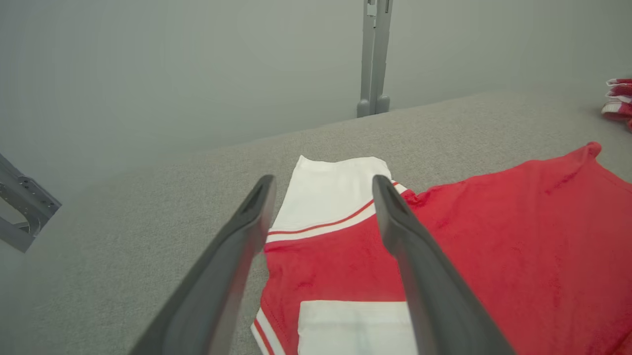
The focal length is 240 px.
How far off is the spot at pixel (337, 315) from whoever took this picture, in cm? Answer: 18.5 centimetres.
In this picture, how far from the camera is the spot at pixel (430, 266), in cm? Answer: 6.6 centimetres.
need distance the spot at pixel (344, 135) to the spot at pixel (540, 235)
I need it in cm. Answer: 26.7 centimetres.
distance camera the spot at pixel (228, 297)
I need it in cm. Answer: 6.2 centimetres.
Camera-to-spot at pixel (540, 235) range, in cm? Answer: 22.0 centimetres.
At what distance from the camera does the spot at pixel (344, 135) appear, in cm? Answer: 39.1 centimetres.
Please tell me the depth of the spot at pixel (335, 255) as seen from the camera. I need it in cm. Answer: 22.4 centimetres.
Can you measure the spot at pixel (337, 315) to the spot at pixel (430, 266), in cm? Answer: 14.8 centimetres.
